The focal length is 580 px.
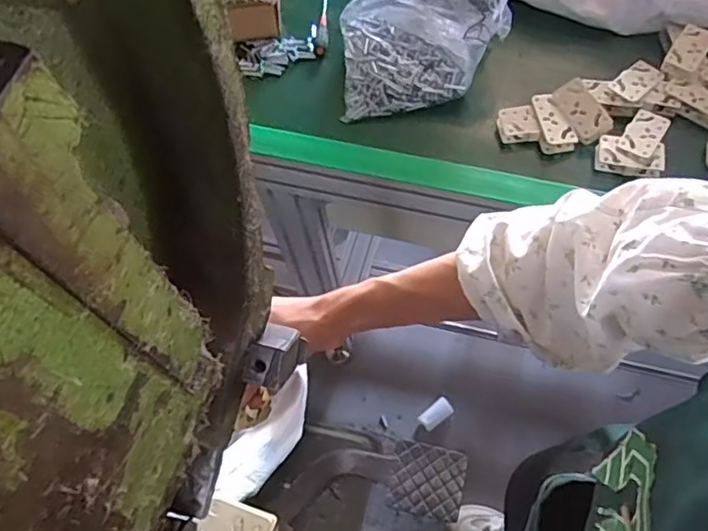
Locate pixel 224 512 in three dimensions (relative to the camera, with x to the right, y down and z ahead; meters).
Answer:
(-0.074, 0.143, 0.345)

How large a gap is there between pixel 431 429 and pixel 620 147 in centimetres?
87.3

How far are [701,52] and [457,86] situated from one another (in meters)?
0.331

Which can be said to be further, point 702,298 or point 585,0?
point 585,0

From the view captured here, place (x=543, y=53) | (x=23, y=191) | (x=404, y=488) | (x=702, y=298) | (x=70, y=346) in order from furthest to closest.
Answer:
(x=404, y=488) > (x=543, y=53) > (x=702, y=298) > (x=70, y=346) > (x=23, y=191)

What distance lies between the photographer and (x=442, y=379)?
4.644ft

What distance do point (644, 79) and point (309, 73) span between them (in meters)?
0.454

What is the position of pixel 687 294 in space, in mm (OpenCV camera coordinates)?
(181, 16, 300)

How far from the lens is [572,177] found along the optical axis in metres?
0.816

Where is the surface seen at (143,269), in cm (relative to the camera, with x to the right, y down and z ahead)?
(-4.9, 0.1, 14.1)

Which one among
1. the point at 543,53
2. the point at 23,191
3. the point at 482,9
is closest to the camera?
the point at 23,191

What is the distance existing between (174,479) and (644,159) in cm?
67.2

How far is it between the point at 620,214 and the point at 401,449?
93.7cm

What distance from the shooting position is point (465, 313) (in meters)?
0.458

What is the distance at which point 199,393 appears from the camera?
0.619 feet

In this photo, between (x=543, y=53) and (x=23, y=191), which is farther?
(x=543, y=53)

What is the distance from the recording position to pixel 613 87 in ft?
2.390

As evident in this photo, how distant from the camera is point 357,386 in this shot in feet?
4.613

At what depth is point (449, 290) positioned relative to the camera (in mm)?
452

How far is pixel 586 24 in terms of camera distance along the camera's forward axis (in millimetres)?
811

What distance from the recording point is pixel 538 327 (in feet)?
1.366

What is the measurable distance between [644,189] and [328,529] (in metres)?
1.072

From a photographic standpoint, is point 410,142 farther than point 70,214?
Yes
